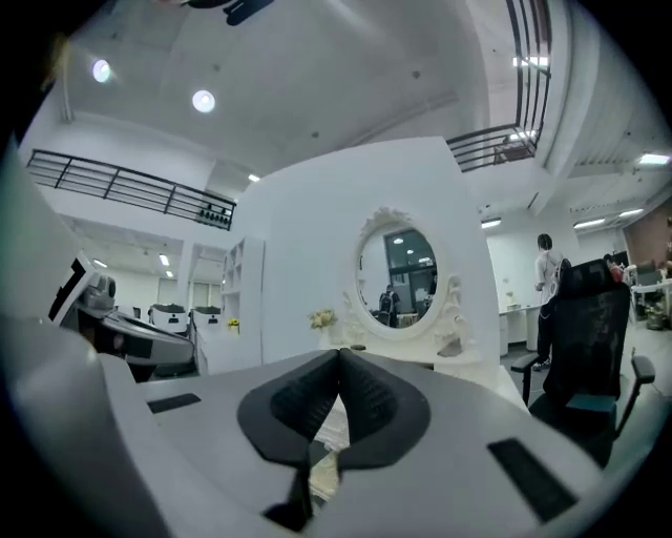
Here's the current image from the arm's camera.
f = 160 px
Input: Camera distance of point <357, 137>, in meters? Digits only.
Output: 4.15
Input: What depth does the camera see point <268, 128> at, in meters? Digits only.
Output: 3.38
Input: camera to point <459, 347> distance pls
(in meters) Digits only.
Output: 0.52
